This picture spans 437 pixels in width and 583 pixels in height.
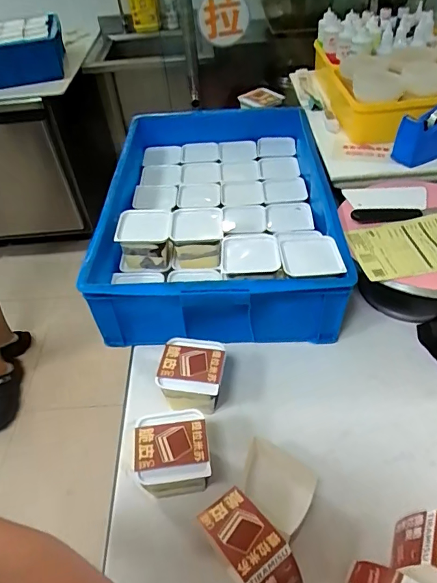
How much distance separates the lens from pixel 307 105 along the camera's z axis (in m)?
1.131

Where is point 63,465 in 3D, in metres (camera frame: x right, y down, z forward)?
(-0.608, 0.682, 1.718)

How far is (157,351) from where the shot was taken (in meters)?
0.778

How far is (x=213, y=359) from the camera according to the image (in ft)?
2.144

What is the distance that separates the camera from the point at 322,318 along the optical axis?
722mm

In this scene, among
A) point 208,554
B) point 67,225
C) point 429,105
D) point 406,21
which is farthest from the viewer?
point 67,225

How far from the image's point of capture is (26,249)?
246.5 centimetres

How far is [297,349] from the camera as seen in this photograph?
76.7cm

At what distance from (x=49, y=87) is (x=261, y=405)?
5.598ft

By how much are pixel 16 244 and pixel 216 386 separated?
2.197 metres

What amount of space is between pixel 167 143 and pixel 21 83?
40.42 inches

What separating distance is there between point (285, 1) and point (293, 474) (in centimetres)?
212.0

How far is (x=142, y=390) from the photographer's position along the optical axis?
72.7 centimetres

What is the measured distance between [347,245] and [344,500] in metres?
0.385

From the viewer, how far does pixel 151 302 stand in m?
0.682

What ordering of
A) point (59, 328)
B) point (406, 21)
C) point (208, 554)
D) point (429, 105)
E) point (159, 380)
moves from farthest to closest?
point (59, 328), point (406, 21), point (429, 105), point (159, 380), point (208, 554)

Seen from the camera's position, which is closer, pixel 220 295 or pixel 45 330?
pixel 220 295

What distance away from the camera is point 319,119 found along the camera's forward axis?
1.079m

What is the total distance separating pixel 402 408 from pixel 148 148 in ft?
2.755

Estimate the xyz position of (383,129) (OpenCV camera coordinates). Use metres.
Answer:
(0.349, -0.342, 0.927)

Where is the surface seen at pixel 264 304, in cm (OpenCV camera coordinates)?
(7.2, 2.1, 68.5)

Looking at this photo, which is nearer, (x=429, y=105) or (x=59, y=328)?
(x=429, y=105)
